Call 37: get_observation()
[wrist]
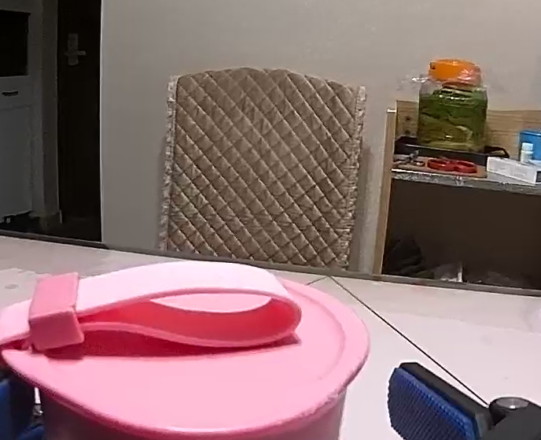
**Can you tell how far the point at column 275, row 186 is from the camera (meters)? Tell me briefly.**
About 1.22 meters from the camera.

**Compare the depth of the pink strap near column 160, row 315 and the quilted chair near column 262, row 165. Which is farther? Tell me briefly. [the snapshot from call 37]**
The quilted chair is the farther one.

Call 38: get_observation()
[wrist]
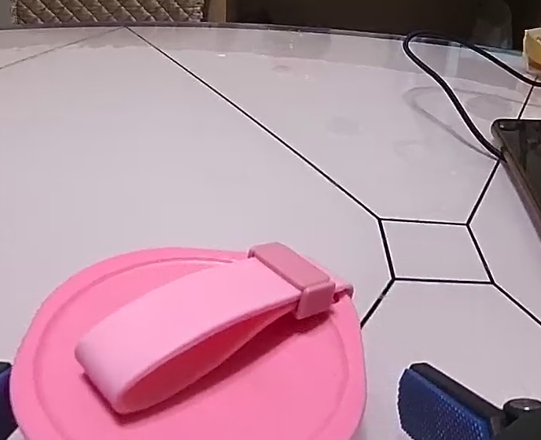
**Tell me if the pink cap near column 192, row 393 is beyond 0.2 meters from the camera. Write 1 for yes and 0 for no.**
0

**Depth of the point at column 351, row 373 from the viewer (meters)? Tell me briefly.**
Approximately 0.14 meters.

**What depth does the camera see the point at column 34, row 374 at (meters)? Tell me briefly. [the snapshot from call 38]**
Roughly 0.13 meters.

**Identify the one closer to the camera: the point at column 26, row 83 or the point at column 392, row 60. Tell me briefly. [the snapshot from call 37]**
The point at column 392, row 60, it seems.

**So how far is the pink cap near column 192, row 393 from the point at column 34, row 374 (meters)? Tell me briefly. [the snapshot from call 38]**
That's roughly 0.04 meters.

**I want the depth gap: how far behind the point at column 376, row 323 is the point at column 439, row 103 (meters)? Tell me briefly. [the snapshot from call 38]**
0.19 meters farther.

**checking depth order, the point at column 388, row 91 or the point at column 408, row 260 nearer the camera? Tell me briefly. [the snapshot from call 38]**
Going with the point at column 408, row 260.

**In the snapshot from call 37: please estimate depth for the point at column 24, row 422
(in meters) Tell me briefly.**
0.12 meters, roughly.

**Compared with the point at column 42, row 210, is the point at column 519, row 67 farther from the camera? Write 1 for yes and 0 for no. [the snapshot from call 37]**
0

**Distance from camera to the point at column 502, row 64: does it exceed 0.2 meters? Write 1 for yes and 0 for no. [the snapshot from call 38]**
1

